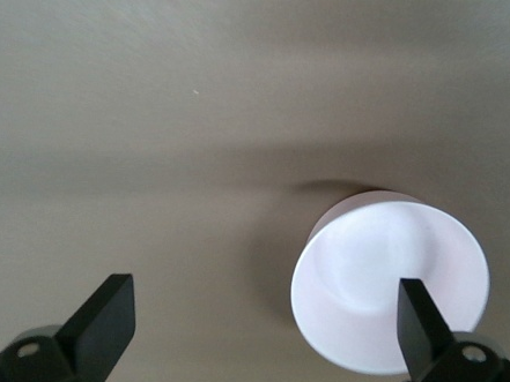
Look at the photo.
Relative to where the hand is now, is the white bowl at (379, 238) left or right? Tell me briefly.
Right for the white bowl at (379, 238).

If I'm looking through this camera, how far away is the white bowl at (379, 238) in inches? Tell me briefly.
12 in.

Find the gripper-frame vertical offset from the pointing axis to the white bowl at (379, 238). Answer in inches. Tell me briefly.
The gripper should go 1 in down.

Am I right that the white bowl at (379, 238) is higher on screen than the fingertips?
Yes.

